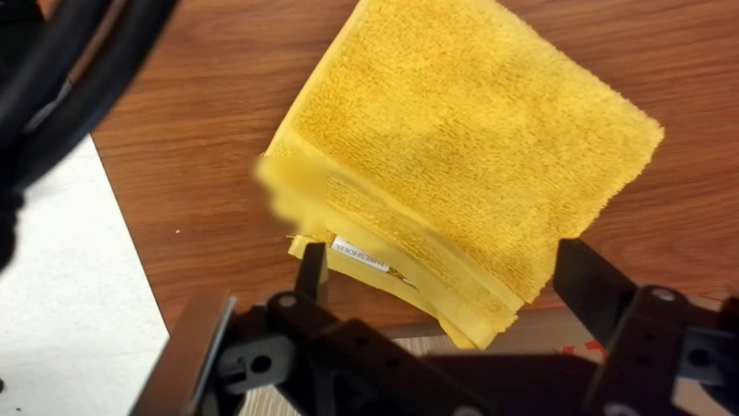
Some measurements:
Of the spot at pixel (521, 244) and the spot at pixel (478, 84), the more remote from the camera is the spot at pixel (521, 244).
Checking the spot at pixel (38, 265) against the spot at pixel (635, 233), the farther from the camera turns out to be the spot at pixel (38, 265).
In the real scene, the spot at pixel (478, 84) and the spot at pixel (246, 368) are separated by 8 inches, point to point.
Looking through the camera, the spot at pixel (618, 56) is about 10 inches away.
In this image, the depth of the spot at pixel (716, 26) is roughly 10 inches.
